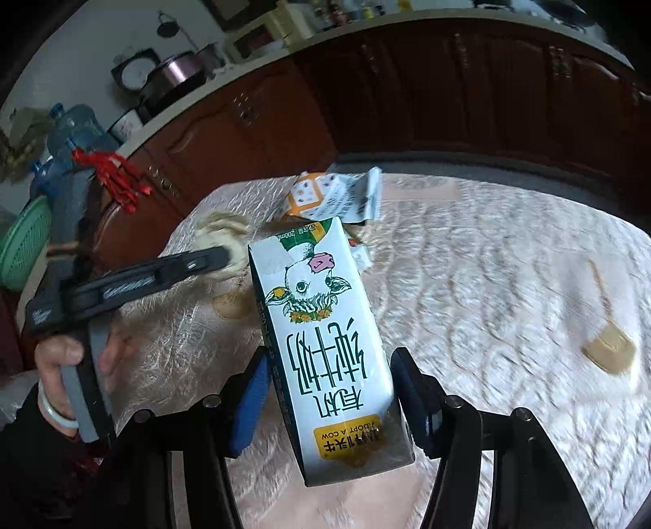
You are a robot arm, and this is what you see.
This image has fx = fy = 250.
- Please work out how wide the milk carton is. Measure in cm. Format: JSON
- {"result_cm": 4.7}
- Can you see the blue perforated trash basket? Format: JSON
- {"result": false}
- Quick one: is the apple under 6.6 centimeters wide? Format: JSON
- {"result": null}
